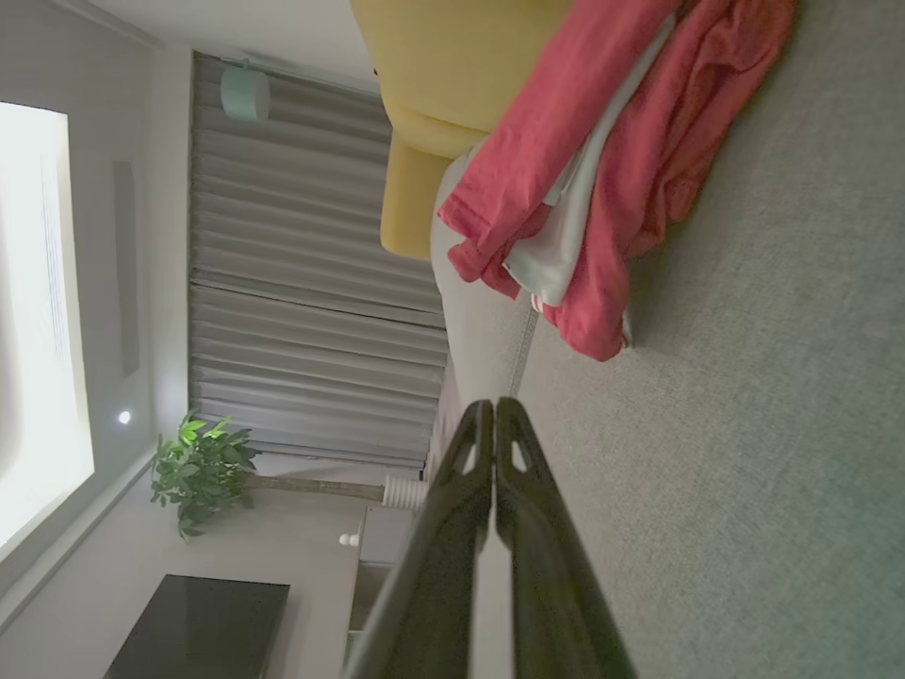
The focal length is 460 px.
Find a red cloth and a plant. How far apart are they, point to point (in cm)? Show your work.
Red cloth: pixel (709, 69), depth ~ 16.5 cm
Plant: pixel (202, 460), depth ~ 304.1 cm
Gap across the image ~ 209.3 cm
Depth gap = 304.1 - 16.5 = 287.6 cm
Straight-line distance = sqrt(gap across the image**2 + depth gap**2) = sqrt(209.3**2 + 287.6**2) = 355.7 cm
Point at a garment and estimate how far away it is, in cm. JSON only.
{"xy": [541, 260], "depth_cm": 21.2}
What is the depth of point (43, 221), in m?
2.26
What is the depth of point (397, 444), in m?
4.16
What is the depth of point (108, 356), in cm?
305.8
